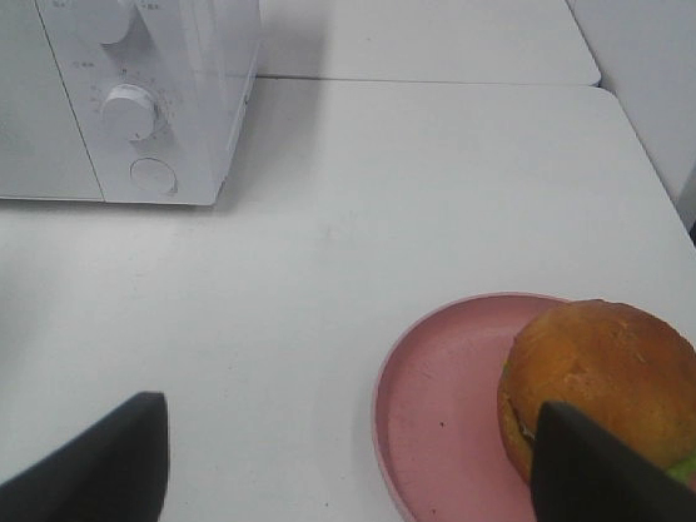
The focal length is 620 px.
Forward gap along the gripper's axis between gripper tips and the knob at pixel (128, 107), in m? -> 0.357 meters from the fingertips.
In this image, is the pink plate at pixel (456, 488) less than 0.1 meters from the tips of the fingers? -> no
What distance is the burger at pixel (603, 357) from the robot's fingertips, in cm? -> My estimate: 22.5 centimeters.
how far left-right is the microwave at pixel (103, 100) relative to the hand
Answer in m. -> Should be 0.177 meters to the left.
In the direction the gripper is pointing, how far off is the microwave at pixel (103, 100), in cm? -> About 37.4 centimeters, forward only.
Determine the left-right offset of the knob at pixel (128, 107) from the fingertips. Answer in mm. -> Estimate: 154 millimeters to the left.
